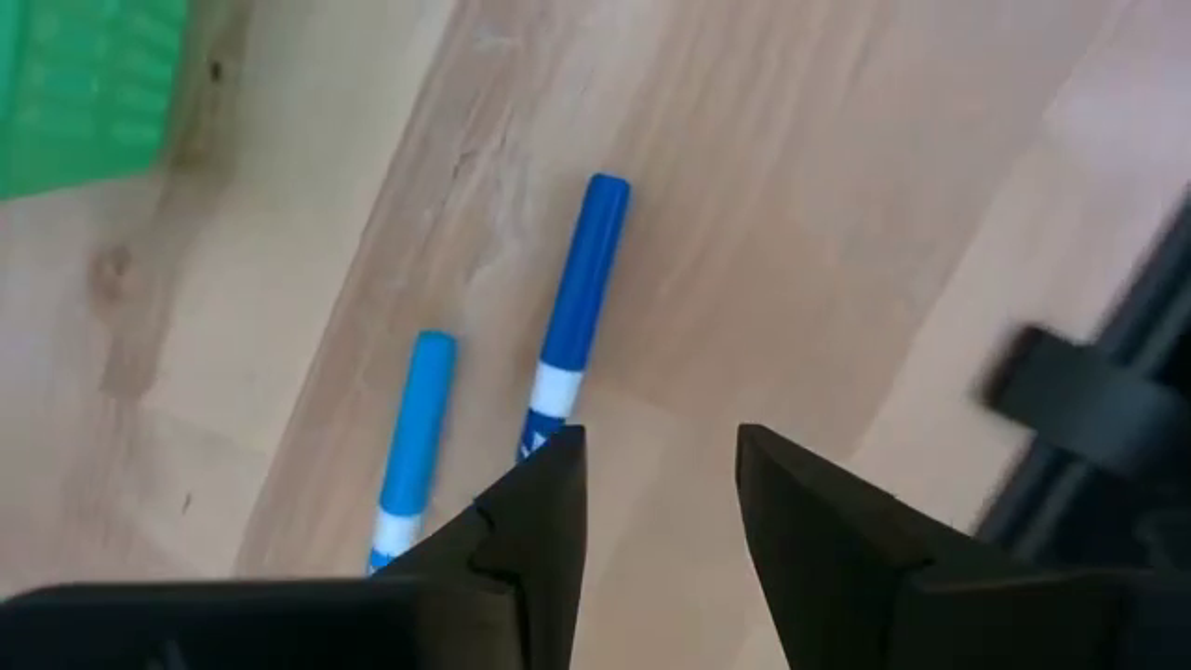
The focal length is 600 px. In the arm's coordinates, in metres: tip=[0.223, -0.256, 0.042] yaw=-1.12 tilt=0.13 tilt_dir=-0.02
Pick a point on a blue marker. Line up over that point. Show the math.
Blue marker: pixel (605, 201)
Where the gripper would land: (627, 369)
Offset right in the image ≈ -0.007 m
Offset up in the image ≈ 0.043 m
Image right, in the arm's axes = (cos(yaw), sin(yaw)) = (cos(-1.12), sin(-1.12)) = (0.436, -0.900)
Image up, in the arm's axes = (-sin(yaw), cos(yaw)) = (0.900, 0.436)
Move = offset right × image right + offset up × image up = -0.007 × (0.436, -0.900) + 0.043 × (0.900, 0.436) = (0.036, 0.025) m
Target = tip + move = (0.223, -0.256) + (0.036, 0.025) = (0.259, -0.231) m
Distance to move = √(0.036² + 0.025²) = 0.044 m
Lined up before moving (within 0.02 m)? 0.044 ≥ 0.02, so no
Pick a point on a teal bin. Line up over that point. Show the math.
Teal bin: pixel (88, 49)
Where the gripper would land: (627, 369)
Offset right in the image ≈ -0.100 m
Offset up in the image ≈ 0.071 m
Image right, in the arm's axes = (cos(yaw), sin(yaw)) = (cos(-1.12), sin(-1.12)) = (0.436, -0.900)
Image up, in the arm's axes = (-sin(yaw), cos(yaw)) = (0.900, 0.436)
Move = offset right × image right + offset up × image up = -0.100 × (0.436, -0.900) + 0.071 × (0.900, 0.436) = (0.020, 0.121) m
Target = tip + move = (0.223, -0.256) + (0.020, 0.121) = (0.243, -0.135) m
Distance to move = √(0.020² + 0.121²) = 0.123 m
Lined up before moving (within 0.02 m)? 0.123 ≥ 0.02, so no
